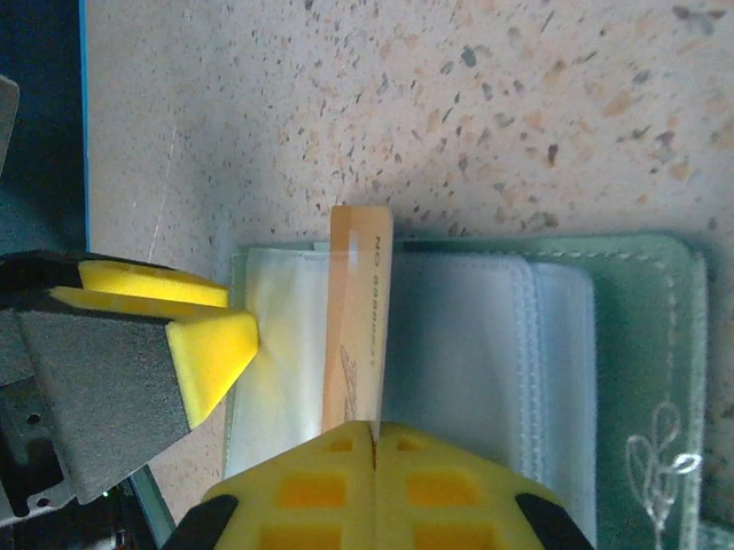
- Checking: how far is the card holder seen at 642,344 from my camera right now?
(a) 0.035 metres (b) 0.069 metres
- (b)
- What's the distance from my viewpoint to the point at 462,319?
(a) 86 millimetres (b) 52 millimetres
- (a)
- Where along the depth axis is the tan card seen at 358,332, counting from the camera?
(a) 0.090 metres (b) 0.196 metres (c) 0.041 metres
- (a)
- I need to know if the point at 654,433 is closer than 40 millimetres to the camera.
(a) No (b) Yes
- (a)
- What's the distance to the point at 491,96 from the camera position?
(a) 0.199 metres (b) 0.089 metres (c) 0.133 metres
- (b)
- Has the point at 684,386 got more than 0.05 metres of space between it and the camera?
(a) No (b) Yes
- (b)
